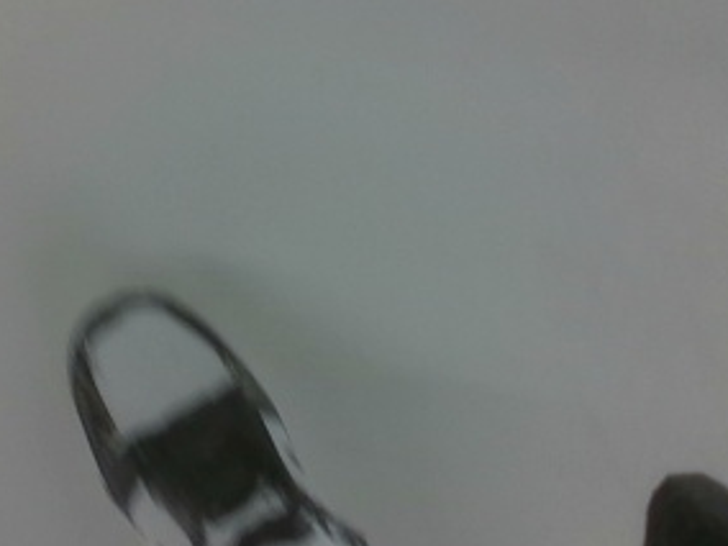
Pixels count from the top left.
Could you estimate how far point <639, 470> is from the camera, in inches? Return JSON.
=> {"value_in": 14.3}
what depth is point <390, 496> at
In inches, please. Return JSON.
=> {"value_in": 13.9}
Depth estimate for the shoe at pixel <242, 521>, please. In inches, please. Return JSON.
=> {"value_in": 11.5}
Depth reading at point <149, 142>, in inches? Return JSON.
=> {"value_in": 15.4}
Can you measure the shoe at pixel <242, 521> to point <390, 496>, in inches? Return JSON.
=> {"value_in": 2.9}
